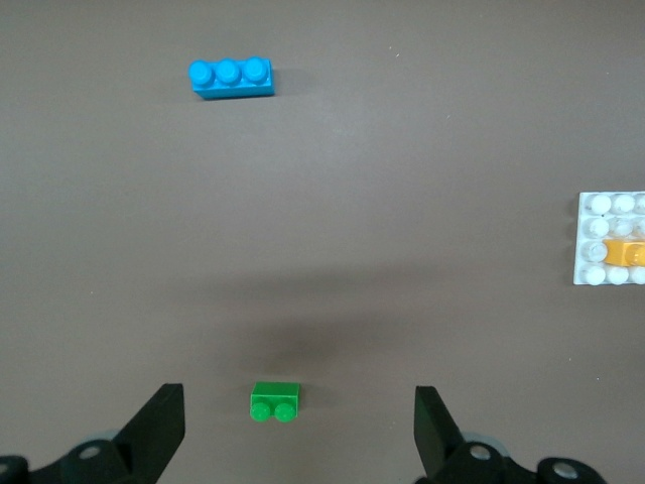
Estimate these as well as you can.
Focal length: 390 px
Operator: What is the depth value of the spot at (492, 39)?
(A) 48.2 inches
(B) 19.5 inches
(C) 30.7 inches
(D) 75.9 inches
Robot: B
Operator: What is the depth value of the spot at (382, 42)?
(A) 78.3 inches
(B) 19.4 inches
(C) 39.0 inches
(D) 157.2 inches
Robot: B
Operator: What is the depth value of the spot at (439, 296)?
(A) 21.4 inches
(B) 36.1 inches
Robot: A
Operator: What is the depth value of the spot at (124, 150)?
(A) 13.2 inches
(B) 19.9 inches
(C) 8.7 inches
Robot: B
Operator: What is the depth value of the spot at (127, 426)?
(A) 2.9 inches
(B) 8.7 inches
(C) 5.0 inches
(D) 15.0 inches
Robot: C
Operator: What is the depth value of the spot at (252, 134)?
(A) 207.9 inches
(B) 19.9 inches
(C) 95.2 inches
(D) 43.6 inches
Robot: B
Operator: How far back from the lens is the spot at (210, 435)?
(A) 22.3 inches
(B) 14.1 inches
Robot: A
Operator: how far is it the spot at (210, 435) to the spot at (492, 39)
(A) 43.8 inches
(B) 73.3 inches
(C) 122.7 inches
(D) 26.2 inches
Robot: D
